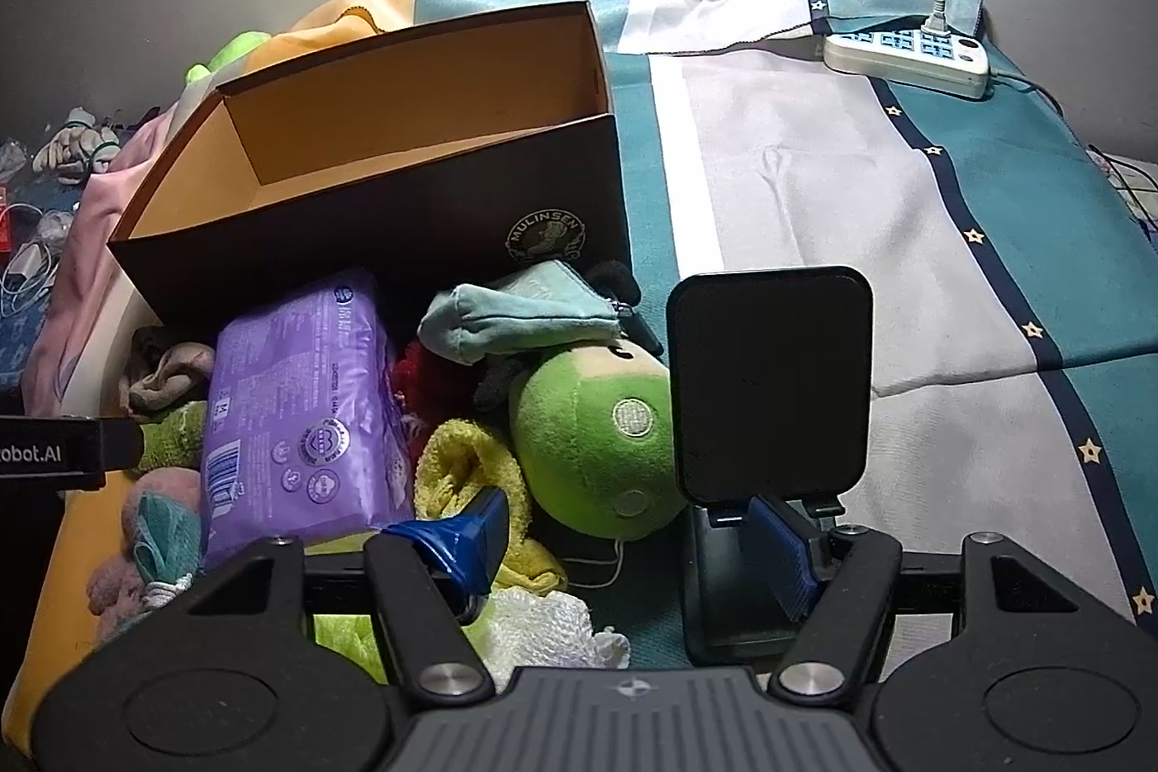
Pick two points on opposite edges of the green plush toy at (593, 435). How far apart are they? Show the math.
Real span: about 7.7 cm
Endpoints: (582, 343), (607, 537)
Span in pixels = sqrt((607 - 582)^2 + (537 - 343)^2) = 196 px
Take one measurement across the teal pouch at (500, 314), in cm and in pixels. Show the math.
Real span: about 8.2 cm
Endpoints: (418, 329), (600, 296)
Span in pixels = sqrt((600 - 418)^2 + (329 - 296)^2) = 185 px
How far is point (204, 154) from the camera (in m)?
0.380
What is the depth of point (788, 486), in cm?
21.4
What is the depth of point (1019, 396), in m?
0.293
